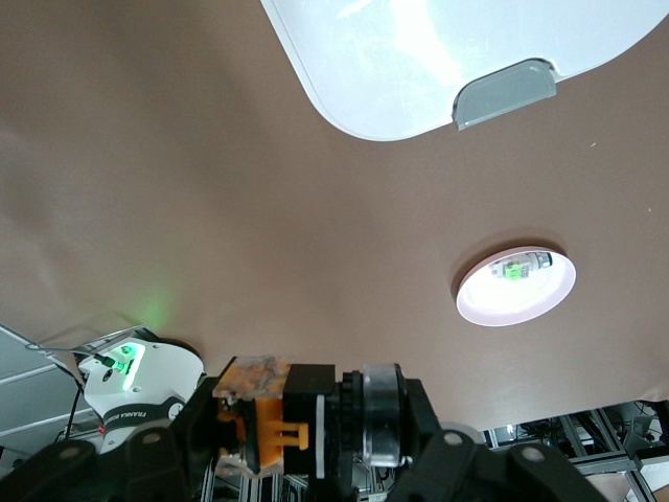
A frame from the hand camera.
(1) how far the spot at (271, 359) from the orange switch at (303, 436)
Measure in mm. Use a full sentence.
Solution: Taking depth into account, the spot at (271, 359) and the orange switch at (303, 436) are 36 mm apart.
(2) What's the camera depth reading for the orange switch at (303, 436) in mm? Use a full sentence.
Solution: From the viewpoint of this photo, the orange switch at (303, 436) is 131 mm away.
(3) Which one is farther, camera-wise: the spot at (208, 64) or the spot at (271, 359)? Use a full sentence.
Solution: Measured from the camera, the farther of the spot at (208, 64) and the spot at (271, 359) is the spot at (208, 64).
(4) Estimate the camera's range to the spot at (591, 63). Measure in mm. Use a full sentence.
Solution: The depth of the spot at (591, 63) is 252 mm.
(5) Depth-wise, which is further back, the spot at (315, 219) or the spot at (28, 75)? Use a full sentence.
Solution: Comparing the spot at (28, 75) and the spot at (315, 219), the more distant object is the spot at (315, 219).
(6) The spot at (555, 326) is how far from the camera in mm? Use a full sentence.
Solution: By my estimate, the spot at (555, 326) is 754 mm from the camera.
(7) Please tell me the depth of the spot at (431, 392) as seen from the camera. Measure in mm. Use a full sentence.
Solution: The camera depth at the spot at (431, 392) is 916 mm.
